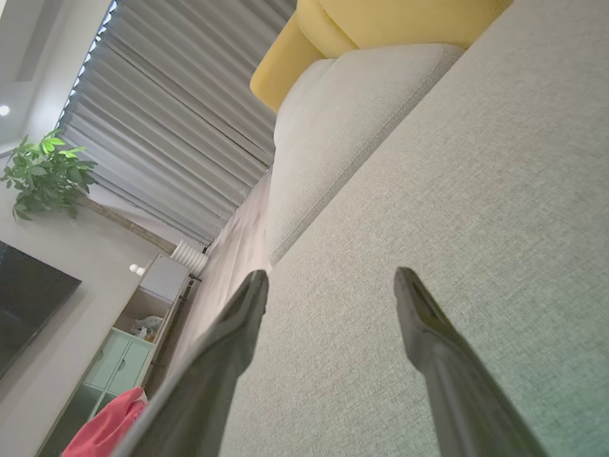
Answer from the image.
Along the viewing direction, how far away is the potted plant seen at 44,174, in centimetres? approx. 278.6 centimetres
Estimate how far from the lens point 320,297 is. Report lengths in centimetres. approx. 28.0 centimetres
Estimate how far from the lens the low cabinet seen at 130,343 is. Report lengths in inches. approx. 86.9 inches
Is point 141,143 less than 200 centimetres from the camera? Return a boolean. false
